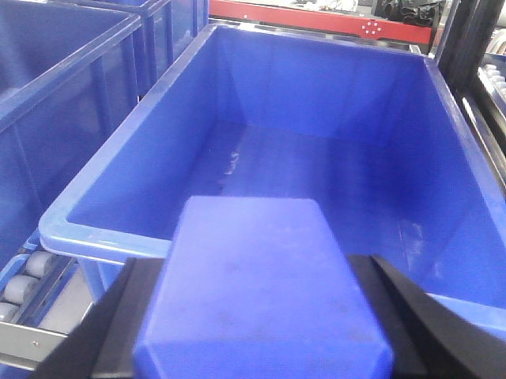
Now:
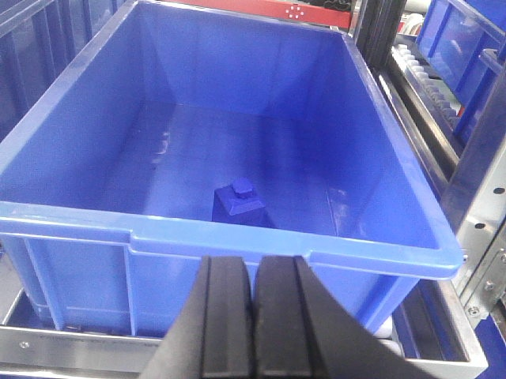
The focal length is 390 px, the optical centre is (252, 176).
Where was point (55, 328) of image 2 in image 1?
hidden
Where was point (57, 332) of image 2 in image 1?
hidden
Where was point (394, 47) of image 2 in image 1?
[481, 68]
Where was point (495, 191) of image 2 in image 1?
out of view
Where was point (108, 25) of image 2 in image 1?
[188, 51]
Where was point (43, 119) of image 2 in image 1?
[123, 144]
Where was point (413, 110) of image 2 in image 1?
[501, 137]
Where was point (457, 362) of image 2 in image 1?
out of view
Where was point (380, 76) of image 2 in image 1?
[464, 98]
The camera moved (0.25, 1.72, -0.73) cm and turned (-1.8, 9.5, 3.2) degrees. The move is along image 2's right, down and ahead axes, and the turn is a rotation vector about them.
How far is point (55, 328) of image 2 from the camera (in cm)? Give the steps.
Match in image 1: hidden, so can't triangulate
Depth ≈ 35.7 cm
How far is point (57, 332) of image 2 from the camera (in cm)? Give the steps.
Match in image 1: hidden, so can't triangulate
Depth ≈ 35.1 cm
